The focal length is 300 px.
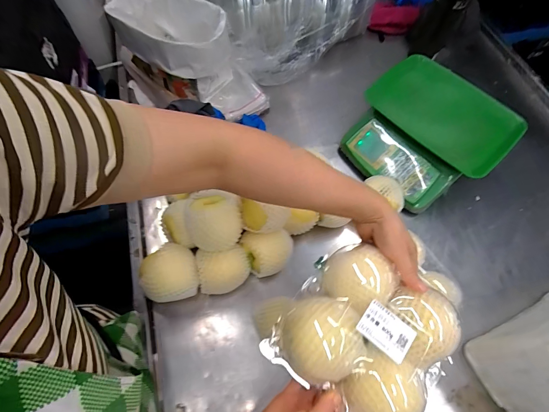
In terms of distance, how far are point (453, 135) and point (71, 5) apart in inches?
40.58

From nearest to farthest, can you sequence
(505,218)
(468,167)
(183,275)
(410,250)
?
(410,250) → (183,275) → (468,167) → (505,218)

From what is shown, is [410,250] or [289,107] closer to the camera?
[410,250]

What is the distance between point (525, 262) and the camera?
0.61m

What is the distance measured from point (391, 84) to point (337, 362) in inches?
23.43

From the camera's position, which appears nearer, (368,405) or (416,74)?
(368,405)

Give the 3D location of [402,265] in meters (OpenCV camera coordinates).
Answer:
(0.158, 0.073, 0.376)

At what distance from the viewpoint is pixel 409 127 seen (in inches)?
25.98

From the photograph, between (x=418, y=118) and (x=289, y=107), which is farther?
(x=289, y=107)

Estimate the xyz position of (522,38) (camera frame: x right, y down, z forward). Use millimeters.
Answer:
(739, -500, 908)

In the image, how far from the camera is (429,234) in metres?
0.63

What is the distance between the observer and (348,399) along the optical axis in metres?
0.35

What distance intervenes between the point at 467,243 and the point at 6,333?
710mm

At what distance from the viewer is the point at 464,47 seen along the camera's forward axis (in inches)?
35.53

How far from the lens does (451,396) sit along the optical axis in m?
0.50

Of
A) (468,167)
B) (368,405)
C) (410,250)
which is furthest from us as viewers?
(468,167)

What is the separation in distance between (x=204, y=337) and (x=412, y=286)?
35.6 centimetres

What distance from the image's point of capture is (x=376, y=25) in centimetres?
88.6

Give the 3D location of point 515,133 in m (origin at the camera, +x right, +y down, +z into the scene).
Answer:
(0.476, -0.144, 0.601)

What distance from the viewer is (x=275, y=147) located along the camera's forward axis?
0.31m

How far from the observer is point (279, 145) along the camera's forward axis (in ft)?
1.04

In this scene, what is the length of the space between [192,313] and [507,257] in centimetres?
62.9

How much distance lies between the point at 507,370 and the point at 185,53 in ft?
2.40
